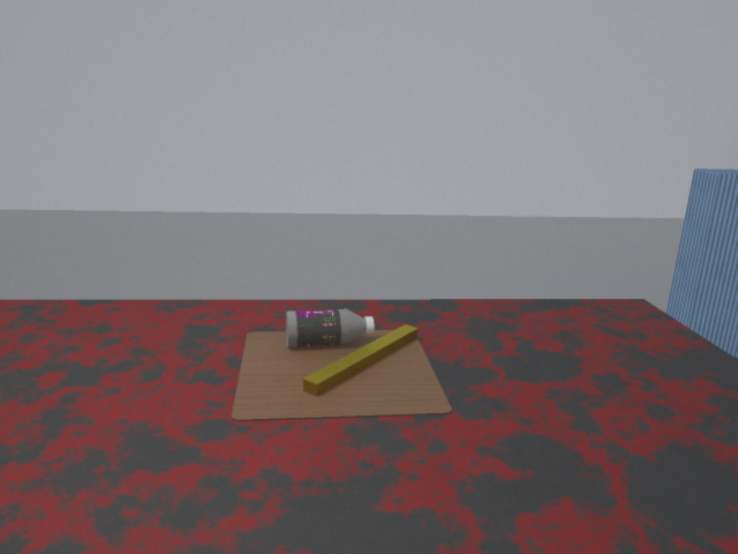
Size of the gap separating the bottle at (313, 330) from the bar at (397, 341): 2.0 centimeters
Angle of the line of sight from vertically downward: 72 deg
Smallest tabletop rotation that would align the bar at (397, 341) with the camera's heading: 36 deg
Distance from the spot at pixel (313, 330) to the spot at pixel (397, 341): 14.8 centimeters
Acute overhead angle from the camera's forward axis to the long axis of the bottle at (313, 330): 78 deg
